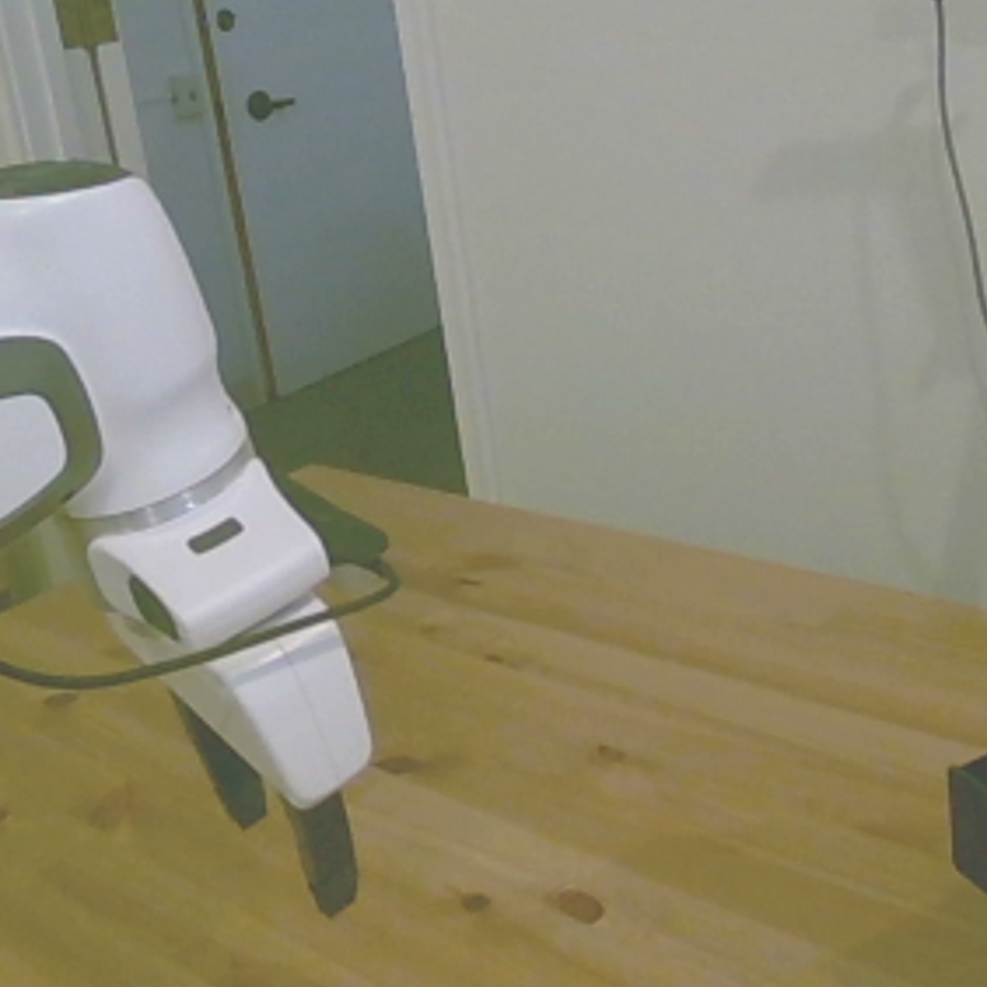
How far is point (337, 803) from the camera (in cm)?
59.7
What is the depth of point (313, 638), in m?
0.534
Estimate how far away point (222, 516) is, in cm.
55.0
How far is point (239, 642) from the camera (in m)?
0.526
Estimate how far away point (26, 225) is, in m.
0.499
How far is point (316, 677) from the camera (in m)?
0.533
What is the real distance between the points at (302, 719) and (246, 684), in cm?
2.8
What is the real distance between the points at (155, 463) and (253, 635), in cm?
7.7
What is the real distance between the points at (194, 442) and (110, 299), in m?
0.070
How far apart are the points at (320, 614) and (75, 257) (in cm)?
16.6
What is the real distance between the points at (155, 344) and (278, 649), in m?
0.126
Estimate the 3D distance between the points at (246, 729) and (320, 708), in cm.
4.5
